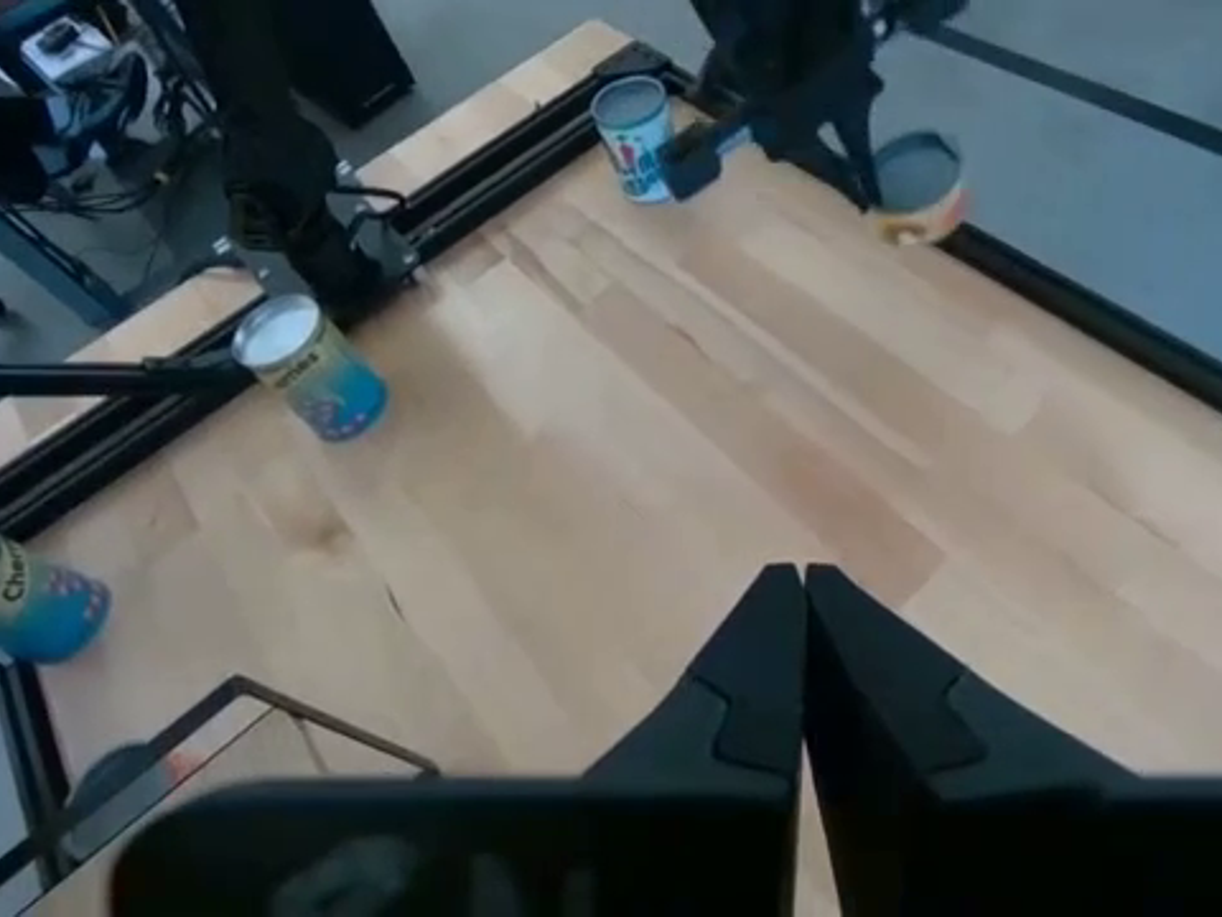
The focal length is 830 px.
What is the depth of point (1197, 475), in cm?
51.1
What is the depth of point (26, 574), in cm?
56.1
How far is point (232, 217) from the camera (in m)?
0.665
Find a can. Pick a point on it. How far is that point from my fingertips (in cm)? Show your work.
Where the fingertips would meet: pixel (812, 595), depth ≈ 10.9 cm
Can: pixel (291, 345), depth ≈ 59.1 cm
Forward = object depth − fingertip depth = 59.1 − 10.9 = 48.2 cm
Right of the fingertips ≈ -32.8 cm
Down from the fingertips ≈ -9.7 cm
Total distance = √(forward² + right² + down²) = √(48.2² + (-32.8)² + (-9.7)²) = 59.1 cm
